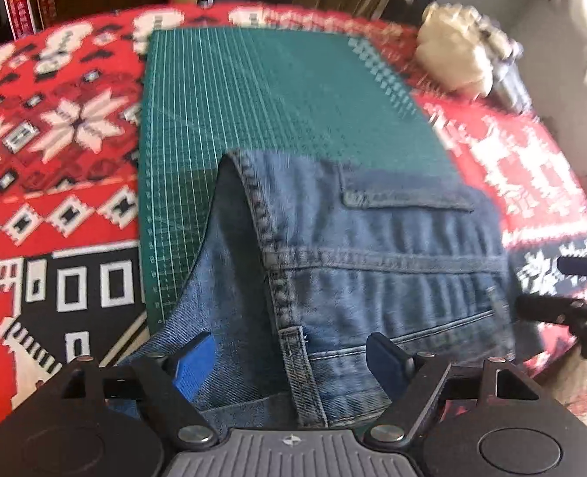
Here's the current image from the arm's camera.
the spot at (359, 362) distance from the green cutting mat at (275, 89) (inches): 10.3
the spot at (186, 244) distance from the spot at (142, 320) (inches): 2.3
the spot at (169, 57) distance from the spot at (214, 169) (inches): 6.9
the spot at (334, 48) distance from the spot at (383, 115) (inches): 5.3
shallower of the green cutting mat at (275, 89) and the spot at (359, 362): spot at (359, 362)
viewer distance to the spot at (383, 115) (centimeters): 32.4
